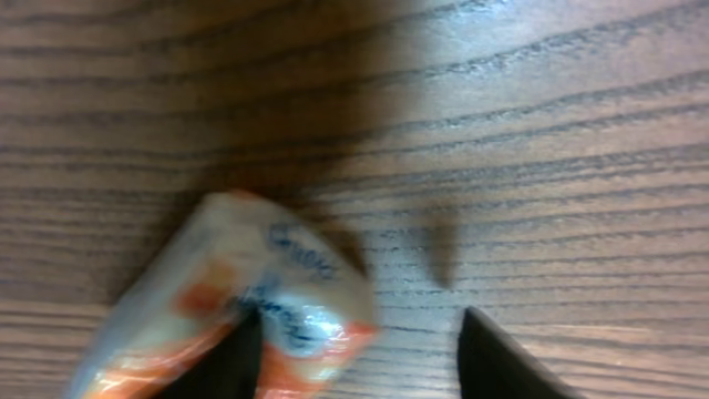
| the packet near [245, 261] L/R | left |
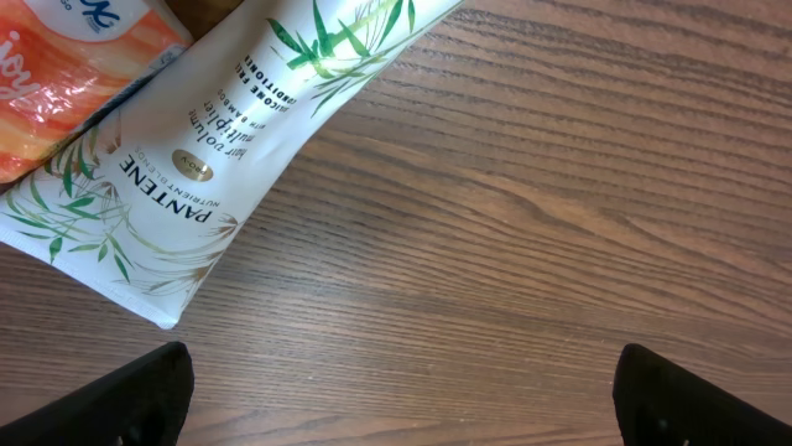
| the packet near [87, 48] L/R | left |
